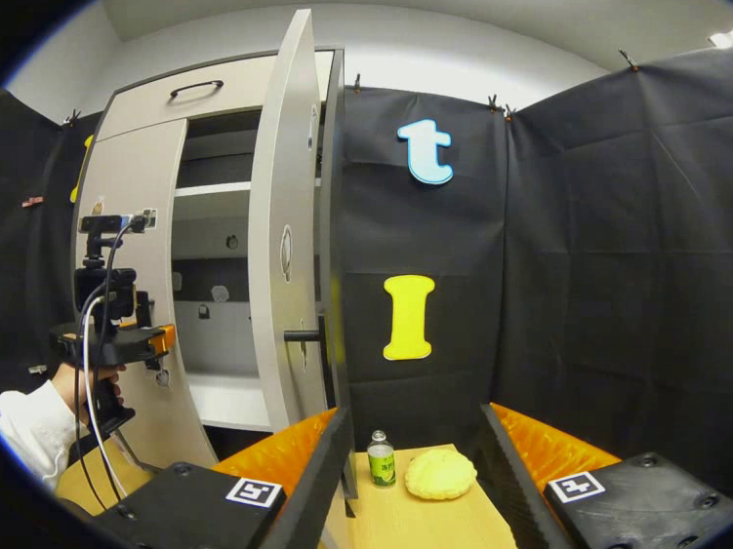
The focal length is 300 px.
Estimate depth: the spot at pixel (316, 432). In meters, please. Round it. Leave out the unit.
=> 0.11
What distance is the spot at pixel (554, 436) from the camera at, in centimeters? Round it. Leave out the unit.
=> 8
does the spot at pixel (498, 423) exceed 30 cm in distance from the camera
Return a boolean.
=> False
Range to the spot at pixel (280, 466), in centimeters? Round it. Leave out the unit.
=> 8
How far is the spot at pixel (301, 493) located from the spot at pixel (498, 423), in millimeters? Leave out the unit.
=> 90
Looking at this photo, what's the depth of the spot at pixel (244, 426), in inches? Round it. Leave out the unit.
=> 15
